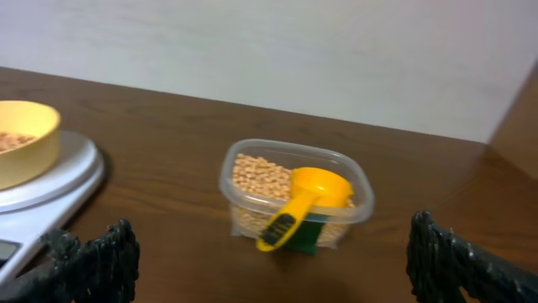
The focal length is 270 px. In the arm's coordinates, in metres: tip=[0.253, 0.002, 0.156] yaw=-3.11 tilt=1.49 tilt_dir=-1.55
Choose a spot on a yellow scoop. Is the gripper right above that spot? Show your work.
Yellow scoop: pixel (324, 183)
Where the gripper would land: below the image
Error right in the image ≈ 0.078 m
Error up in the image ≈ 0.184 m
Image right, in the arm's axes = (cos(yaw), sin(yaw)) = (cos(-3.11), sin(-3.11)) = (-1.000, -0.032)
Image up, in the arm's axes = (-sin(yaw), cos(yaw)) = (0.032, -1.000)
Move = error right × image right + error up × image up = 0.078 × (-1.000, -0.032) + 0.184 × (0.032, -1.000) = (-0.072, -0.186) m
Target = tip + move = (0.253, 0.002) + (-0.072, -0.186) = (0.181, -0.184) m
Distance to move = √((-0.072)² + (-0.186)²) = 0.199 m
Lined up (within 0.02 m)? 0.199 ≥ 0.02, so no
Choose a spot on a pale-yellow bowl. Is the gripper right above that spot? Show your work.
Pale-yellow bowl: pixel (29, 118)
Where the gripper would land: below the image
Error right in the image ≈ -0.268 m
Error up in the image ≈ 0.224 m
Image right, in the arm's axes = (cos(yaw), sin(yaw)) = (cos(-3.11), sin(-3.11)) = (-1.000, -0.032)
Image up, in the arm's axes = (-sin(yaw), cos(yaw)) = (0.032, -1.000)
Move = error right × image right + error up × image up = -0.268 × (-1.000, -0.032) + 0.224 × (0.032, -1.000) = (0.275, -0.215) m
Target = tip + move = (0.253, 0.002) + (0.275, -0.215) = (0.528, -0.213) m
Distance to move = √(0.275² + (-0.215)²) = 0.349 m
Lined up (within 0.02 m)? 0.349 ≥ 0.02, so no
